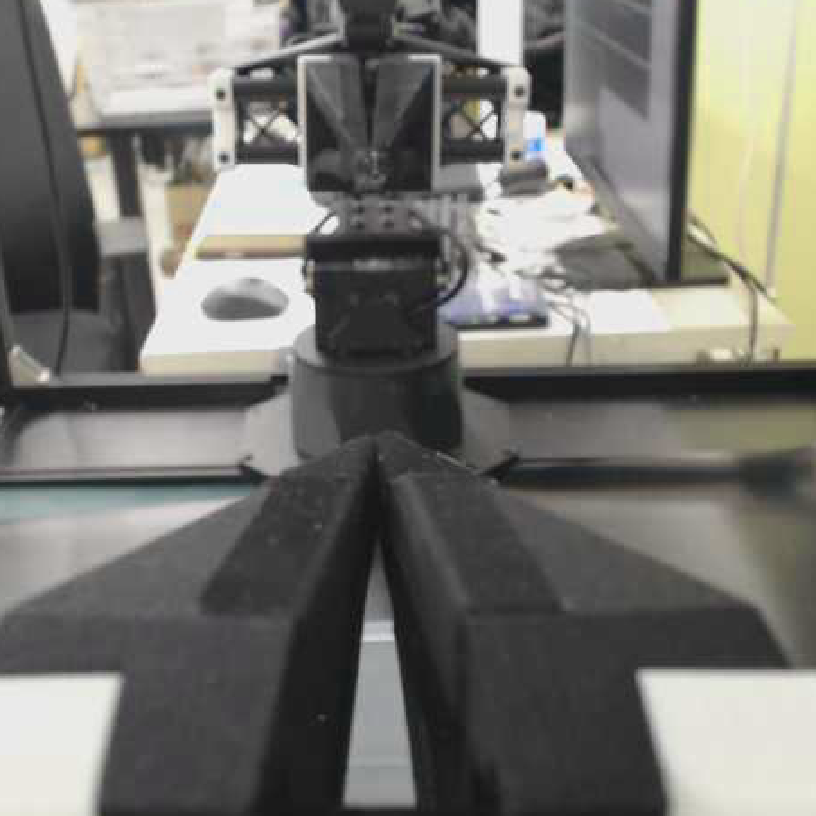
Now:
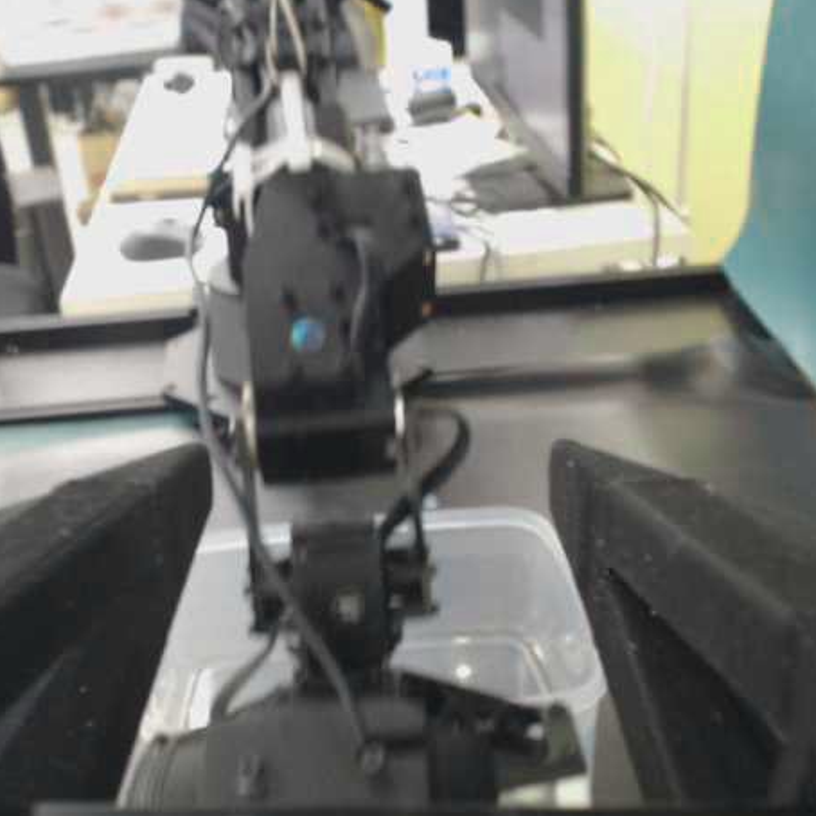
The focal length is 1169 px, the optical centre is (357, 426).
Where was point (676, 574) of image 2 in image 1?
on the gripper
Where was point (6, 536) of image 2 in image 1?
on the gripper
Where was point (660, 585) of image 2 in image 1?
on the gripper
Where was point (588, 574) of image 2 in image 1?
on the gripper
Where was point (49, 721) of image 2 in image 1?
on the gripper
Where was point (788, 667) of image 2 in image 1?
on the gripper
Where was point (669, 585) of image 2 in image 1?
on the gripper
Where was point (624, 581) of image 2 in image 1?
on the gripper
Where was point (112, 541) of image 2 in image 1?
on the gripper
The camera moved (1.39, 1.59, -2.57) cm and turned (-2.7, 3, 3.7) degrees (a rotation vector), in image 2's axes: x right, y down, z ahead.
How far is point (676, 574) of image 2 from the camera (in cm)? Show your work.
In image 1: it moves with the camera, so can't triangulate
Depth by eye ≈ 10.7 cm
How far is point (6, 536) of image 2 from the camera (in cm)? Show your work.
In image 1: it moves with the camera, so can't triangulate
Depth by eye ≈ 10.8 cm
